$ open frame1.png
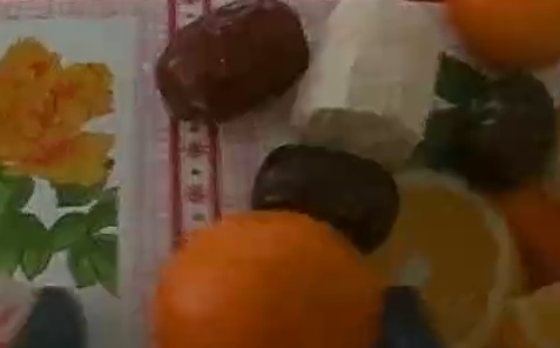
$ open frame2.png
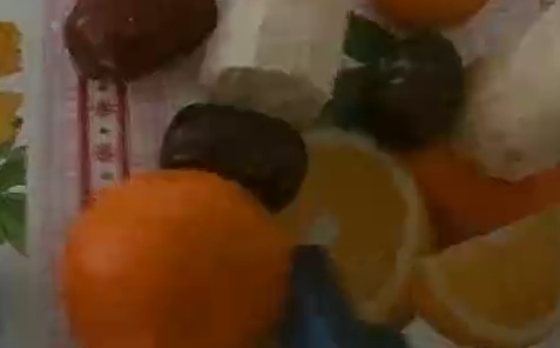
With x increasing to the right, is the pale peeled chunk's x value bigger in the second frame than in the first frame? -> no
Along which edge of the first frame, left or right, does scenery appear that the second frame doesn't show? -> left
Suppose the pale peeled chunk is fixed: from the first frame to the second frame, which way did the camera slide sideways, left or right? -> right
